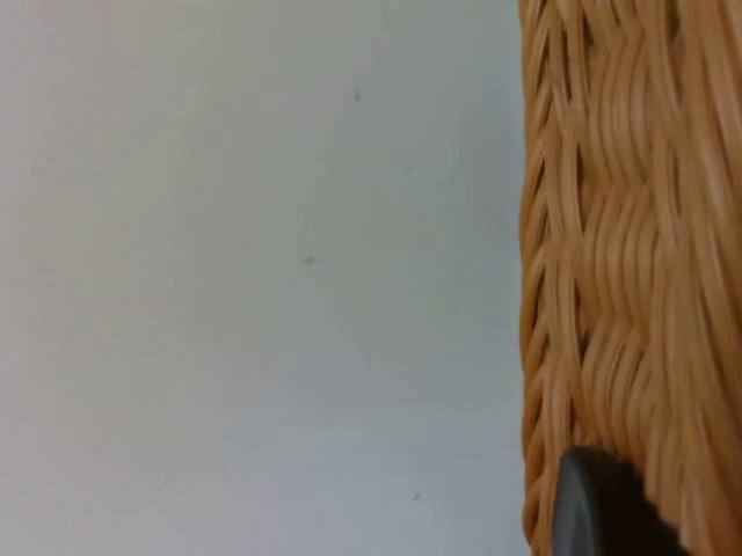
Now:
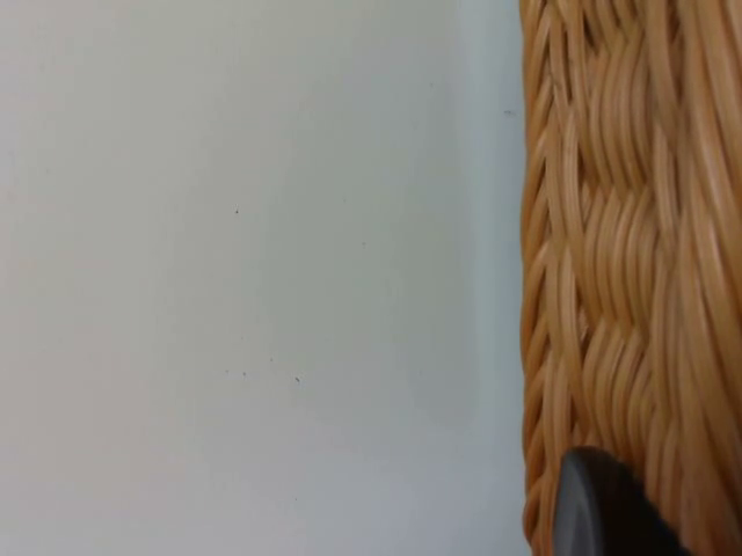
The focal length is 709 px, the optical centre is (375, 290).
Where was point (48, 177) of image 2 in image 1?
out of view
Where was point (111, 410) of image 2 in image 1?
out of view
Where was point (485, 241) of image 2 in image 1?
[277, 419]
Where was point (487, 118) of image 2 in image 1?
[284, 275]
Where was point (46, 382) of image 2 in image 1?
out of view
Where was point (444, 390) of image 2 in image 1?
out of view
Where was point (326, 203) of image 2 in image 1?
[54, 402]
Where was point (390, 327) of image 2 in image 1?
[140, 536]
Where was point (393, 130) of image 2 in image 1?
[151, 305]
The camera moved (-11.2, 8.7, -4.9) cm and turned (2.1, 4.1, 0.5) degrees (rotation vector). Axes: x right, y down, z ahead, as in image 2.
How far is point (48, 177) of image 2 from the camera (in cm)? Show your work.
Same point in image 1: out of view, so can't triangulate
Depth by eye ~ 24.4 cm
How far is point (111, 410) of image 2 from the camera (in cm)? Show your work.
Same point in image 1: out of view, so can't triangulate
Depth by eye ~ 25.1 cm
